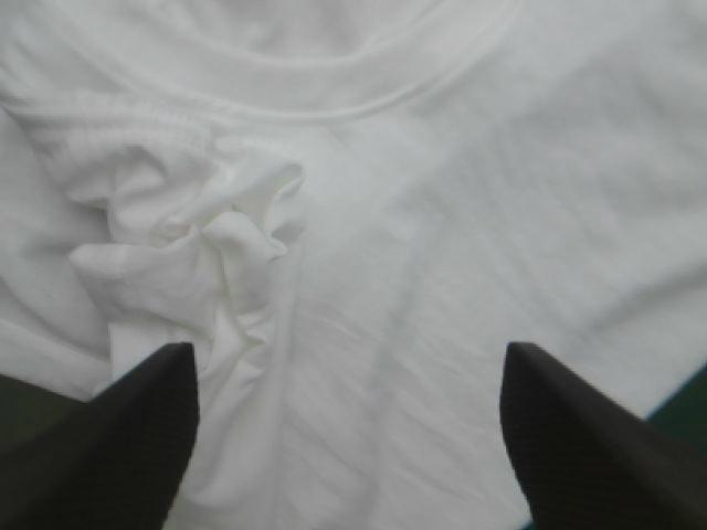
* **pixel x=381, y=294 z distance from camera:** 22 cm.
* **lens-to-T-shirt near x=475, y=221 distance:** 22 cm.
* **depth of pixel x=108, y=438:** 8 cm.
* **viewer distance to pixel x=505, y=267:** 23 cm.
